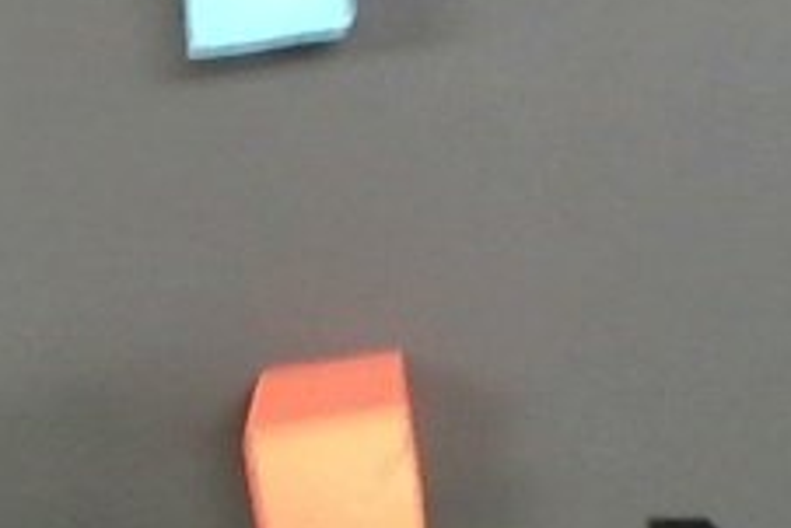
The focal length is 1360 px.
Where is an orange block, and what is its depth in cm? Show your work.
Position in the image: (337, 487)
Endpoints: (249, 484), (416, 462)
Size in pixels = √((416 - 249)² + (484 - 462)²) = 168 px
Actual size ≈ 6.5 cm
Depth = focal length × actual size / size in pixels = 1360 × 6.5 / 168 = 52.6 cm
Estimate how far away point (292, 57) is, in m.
0.56
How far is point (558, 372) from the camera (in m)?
0.57
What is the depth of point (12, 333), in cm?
57.8
